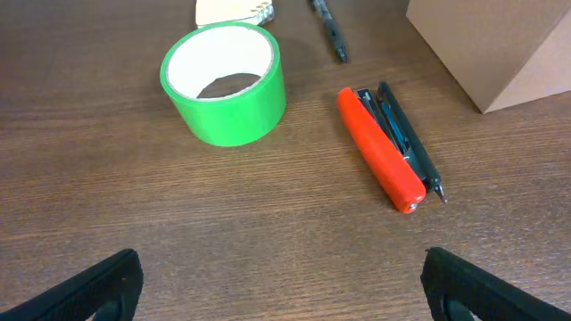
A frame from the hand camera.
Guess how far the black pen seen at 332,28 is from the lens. 28.3cm
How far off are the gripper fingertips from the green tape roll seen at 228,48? 20.5cm
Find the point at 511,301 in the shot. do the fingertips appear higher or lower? higher
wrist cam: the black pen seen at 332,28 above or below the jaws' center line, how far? up 6.5cm
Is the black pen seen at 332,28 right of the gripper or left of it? right
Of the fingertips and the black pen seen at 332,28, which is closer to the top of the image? the black pen seen at 332,28
